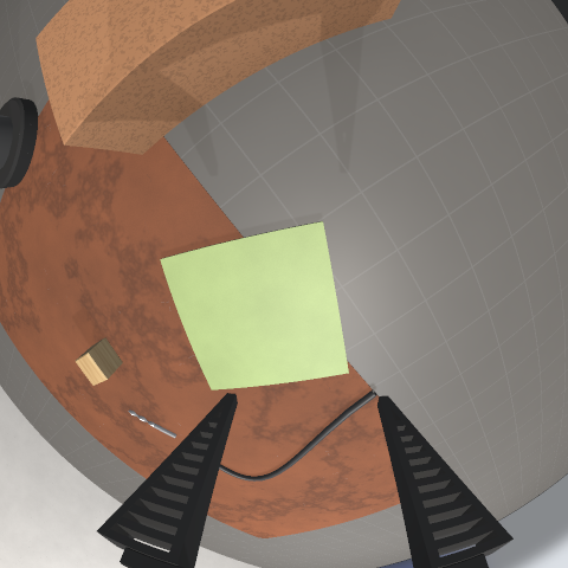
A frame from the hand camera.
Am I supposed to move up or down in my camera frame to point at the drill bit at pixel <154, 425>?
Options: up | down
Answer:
down
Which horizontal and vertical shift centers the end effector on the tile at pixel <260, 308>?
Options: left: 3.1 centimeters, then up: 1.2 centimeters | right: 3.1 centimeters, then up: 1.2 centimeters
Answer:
left: 3.1 centimeters, then up: 1.2 centimeters
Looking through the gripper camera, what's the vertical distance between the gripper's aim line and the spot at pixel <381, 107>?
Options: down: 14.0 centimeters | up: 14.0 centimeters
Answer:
up: 14.0 centimeters
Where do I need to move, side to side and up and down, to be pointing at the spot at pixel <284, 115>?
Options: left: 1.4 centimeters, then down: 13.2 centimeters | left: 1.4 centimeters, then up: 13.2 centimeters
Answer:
left: 1.4 centimeters, then up: 13.2 centimeters
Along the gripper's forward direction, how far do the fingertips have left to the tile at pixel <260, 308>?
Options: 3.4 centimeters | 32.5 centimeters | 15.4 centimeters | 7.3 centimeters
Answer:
7.3 centimeters
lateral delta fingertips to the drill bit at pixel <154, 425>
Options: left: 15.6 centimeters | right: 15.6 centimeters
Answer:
left: 15.6 centimeters
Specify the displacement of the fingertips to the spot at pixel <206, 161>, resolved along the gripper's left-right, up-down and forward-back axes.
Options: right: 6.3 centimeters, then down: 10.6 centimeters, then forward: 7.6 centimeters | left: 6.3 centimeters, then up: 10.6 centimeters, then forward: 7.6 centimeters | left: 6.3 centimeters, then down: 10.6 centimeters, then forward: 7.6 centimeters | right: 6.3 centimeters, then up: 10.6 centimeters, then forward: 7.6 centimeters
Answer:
left: 6.3 centimeters, then up: 10.6 centimeters, then forward: 7.6 centimeters
